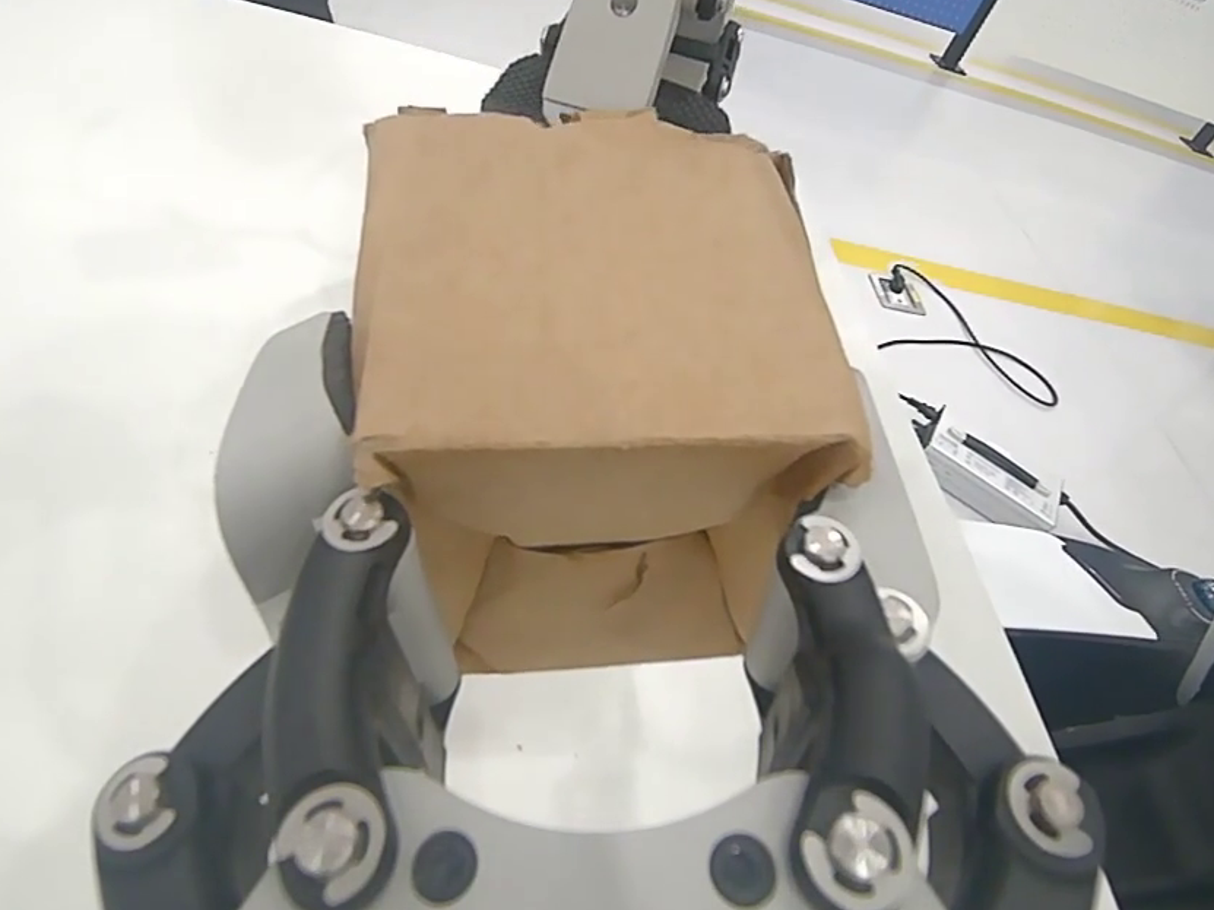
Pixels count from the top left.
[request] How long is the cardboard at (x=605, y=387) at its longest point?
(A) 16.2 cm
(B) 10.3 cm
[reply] B
